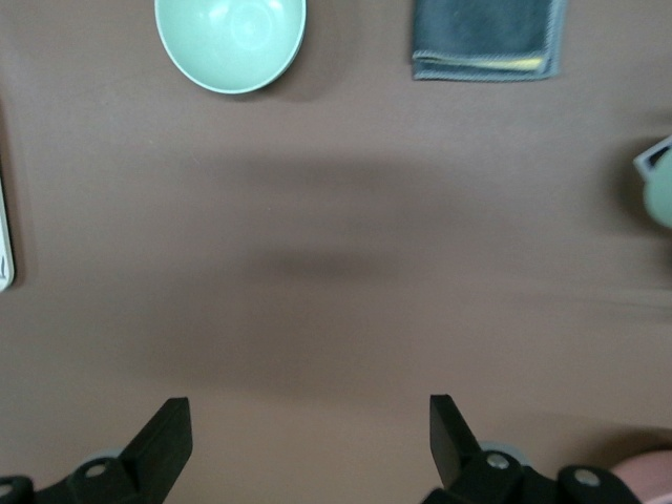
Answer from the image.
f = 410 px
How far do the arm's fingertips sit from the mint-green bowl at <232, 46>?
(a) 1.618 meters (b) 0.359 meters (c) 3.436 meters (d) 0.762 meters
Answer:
b
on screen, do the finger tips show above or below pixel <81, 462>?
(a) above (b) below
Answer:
a
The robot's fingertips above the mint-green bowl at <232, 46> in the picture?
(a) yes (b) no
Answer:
b
